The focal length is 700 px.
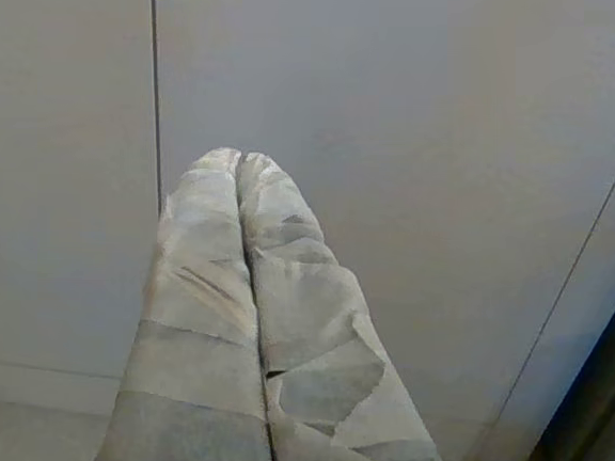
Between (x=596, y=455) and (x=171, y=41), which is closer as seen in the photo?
(x=171, y=41)

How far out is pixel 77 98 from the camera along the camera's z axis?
0.749 meters

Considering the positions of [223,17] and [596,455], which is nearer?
[223,17]

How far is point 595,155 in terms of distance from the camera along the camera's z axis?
830 mm

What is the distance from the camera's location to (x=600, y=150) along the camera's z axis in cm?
82.5

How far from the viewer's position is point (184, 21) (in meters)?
0.694

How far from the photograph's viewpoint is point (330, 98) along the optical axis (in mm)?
762

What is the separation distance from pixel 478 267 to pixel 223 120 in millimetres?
389

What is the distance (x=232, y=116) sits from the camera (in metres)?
0.772

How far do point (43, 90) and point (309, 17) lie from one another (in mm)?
304

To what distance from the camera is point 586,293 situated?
98.8 cm

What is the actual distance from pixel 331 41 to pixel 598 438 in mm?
746

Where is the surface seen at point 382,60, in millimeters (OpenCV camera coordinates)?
(73, -175, 733)

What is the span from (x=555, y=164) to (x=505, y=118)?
0.301ft

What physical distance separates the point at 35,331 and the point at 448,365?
2.058 ft

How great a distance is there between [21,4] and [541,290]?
0.735m

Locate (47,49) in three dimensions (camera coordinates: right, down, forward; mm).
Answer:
(-279, -196, 706)

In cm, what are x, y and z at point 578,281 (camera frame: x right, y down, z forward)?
(33.7, 6.4, 96.8)

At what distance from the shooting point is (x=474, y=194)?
86.0 cm

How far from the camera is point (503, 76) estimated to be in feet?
2.474

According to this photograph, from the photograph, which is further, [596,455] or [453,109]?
[596,455]
